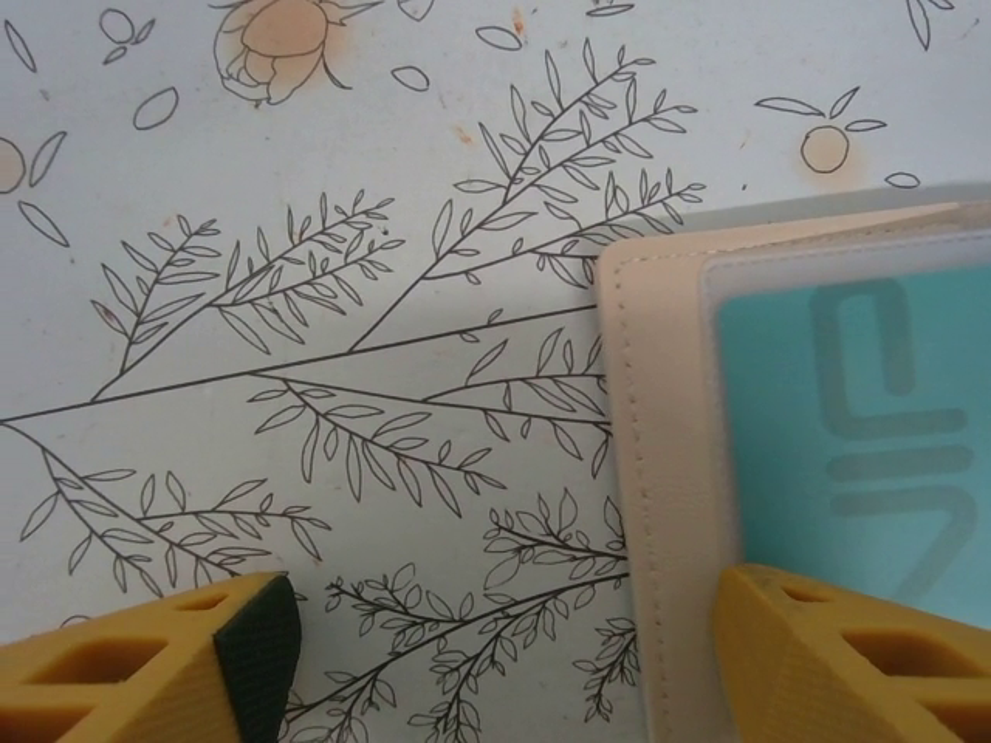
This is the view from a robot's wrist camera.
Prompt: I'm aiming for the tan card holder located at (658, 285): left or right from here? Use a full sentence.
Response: In the photo, the tan card holder is found to the right of the gripper.

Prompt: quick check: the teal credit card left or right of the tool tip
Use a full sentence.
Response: For alignment with the teal credit card, the direction of travel is right.

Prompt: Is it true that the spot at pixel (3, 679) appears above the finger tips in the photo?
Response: No.

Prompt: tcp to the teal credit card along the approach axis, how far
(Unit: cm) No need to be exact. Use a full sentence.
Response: To be level with the teal credit card, the gripper must still advance 2 centimetres.

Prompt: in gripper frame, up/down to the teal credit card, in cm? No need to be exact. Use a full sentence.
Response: Measured in the wrist cam image, the teal credit card's vertical distance from the end effector's aim line is 3 centimetres up.

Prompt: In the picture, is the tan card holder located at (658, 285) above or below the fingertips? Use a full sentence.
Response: The tan card holder located at (658, 285) appears above the fingertips in the picture.

